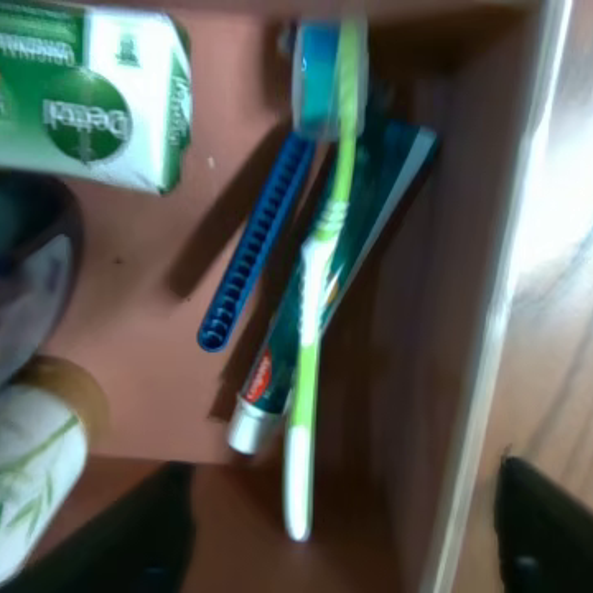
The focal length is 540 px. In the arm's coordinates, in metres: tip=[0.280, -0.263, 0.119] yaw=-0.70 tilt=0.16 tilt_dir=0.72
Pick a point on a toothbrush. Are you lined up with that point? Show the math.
Toothbrush: at (318, 247)
Spot straight below the gripper: (323, 312)
Error right in the picture ≈ -0.002 m
Error up in the picture ≈ 0.024 m
Picture right, in the arm's axes = (cos(yaw), sin(yaw)) = (cos(-0.70), sin(-0.70)) = (0.765, -0.644)
Picture up, in the arm's axes = (-sin(yaw), cos(yaw)) = (0.644, 0.765)
Move = error right × picture right + error up × picture up = -0.002 × (0.765, -0.644) + 0.024 × (0.644, 0.765) = (0.014, 0.020) m
New position = tip + move = (0.280, -0.263) + (0.014, 0.020) = (0.294, -0.243) m
Distance to move = √(0.014² + 0.020²) = 0.024 m
Lined up (within 0.02 m)? 0.024 ≥ 0.02, so no
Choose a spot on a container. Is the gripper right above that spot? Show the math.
Container: at (443, 40)
Spot straight below the gripper: (323, 312)
Error right in the picture ≈ 0.041 m
Error up in the picture ≈ 0.092 m
Picture right, in the arm's axes = (cos(yaw), sin(yaw)) = (cos(-0.70), sin(-0.70)) = (0.765, -0.644)
Picture up, in the arm's axes = (-sin(yaw), cos(yaw)) = (0.644, 0.765)
Move = error right × picture right + error up × picture up = 0.041 × (0.765, -0.644) + 0.092 × (0.644, 0.765) = (0.091, 0.044) m
New position = tip + move = (0.280, -0.263) + (0.091, 0.044) = (0.371, -0.219) m
Distance to move = √(0.091² + 0.044²) = 0.101 m
Lined up (within 0.02 m)? 0.101 ≥ 0.02, so no
